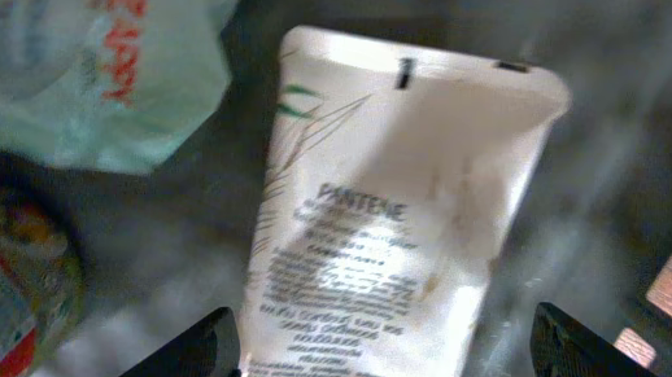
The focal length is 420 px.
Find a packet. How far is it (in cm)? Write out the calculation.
Position in the image: (414, 125)
Endpoints: (259, 216), (496, 252)
Size in pixels = √((496 − 259)² + (252 − 216)²) = 240 px
Real size ≈ 6.6 cm
Distance from the camera = focal length × real size ÷ size in pixels = 420 × 6.6 ÷ 240 = 11.6 cm
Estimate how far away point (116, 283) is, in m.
0.139
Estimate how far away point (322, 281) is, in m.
0.111
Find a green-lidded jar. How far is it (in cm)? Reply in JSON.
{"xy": [27, 288], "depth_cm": 11.3}
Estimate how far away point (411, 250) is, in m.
0.112
